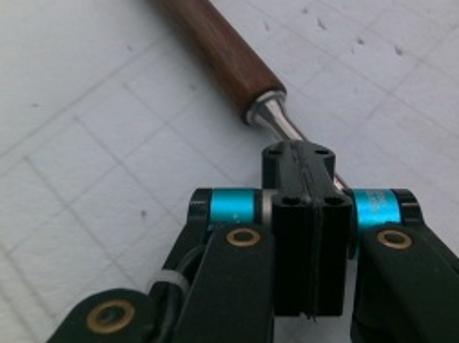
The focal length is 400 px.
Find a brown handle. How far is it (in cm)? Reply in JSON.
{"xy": [191, 20], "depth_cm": 13.5}
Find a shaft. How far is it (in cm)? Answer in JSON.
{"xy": [282, 118], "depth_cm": 10.8}
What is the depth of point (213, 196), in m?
0.08
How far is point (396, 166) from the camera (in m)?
0.12
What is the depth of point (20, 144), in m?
0.13
